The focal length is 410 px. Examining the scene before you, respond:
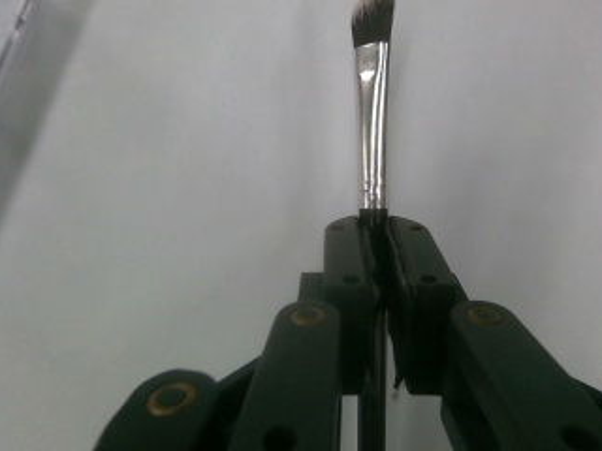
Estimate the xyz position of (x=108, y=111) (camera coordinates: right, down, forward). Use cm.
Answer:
(-6.0, -3.6, 13.2)

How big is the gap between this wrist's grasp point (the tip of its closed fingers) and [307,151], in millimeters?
39

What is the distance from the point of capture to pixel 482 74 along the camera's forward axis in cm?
12.9

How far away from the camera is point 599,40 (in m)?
0.129

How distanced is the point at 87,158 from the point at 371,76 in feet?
0.306

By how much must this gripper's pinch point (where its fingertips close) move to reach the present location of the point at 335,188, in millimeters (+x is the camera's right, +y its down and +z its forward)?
(-9, -18, 17)

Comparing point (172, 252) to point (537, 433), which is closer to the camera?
point (537, 433)

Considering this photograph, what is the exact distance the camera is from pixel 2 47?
130 millimetres

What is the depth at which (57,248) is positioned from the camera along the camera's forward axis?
129 mm

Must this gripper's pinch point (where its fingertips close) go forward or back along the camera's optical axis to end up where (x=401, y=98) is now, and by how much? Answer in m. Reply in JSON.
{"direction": "forward", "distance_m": 0.018}

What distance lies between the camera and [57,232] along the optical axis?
0.130m

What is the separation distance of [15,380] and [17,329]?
1.5cm

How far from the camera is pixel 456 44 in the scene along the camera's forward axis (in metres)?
0.130

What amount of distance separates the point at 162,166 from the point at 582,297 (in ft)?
0.458

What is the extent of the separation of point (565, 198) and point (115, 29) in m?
0.155

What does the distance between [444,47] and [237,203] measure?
3.34 inches

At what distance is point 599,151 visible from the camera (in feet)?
0.415

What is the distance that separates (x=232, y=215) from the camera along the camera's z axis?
12.8cm

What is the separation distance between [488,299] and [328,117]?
0.077m

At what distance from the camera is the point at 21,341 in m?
0.128

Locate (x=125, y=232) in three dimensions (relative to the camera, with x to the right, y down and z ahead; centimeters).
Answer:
(-5.3, 0.2, 12.9)

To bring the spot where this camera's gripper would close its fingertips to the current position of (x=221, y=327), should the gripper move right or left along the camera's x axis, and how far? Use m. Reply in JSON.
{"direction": "left", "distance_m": 0.044}

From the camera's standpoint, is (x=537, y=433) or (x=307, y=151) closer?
(x=537, y=433)

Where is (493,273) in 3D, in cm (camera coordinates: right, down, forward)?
(6.1, 1.5, 12.5)

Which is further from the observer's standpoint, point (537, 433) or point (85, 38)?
point (85, 38)
